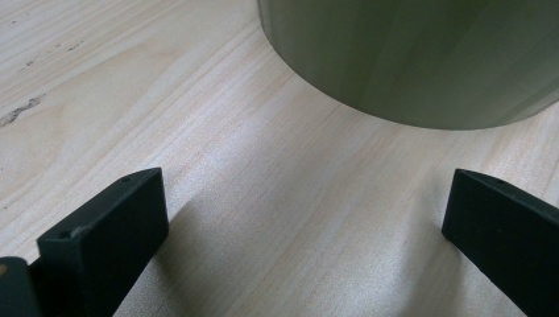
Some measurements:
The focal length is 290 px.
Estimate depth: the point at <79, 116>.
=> 11.7 cm
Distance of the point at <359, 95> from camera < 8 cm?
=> No
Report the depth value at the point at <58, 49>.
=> 13.4 cm
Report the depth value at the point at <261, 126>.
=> 11.5 cm
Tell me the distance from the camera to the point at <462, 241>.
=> 8.0 cm
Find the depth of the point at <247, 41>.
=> 13.7 cm
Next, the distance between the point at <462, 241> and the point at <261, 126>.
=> 7.7 cm
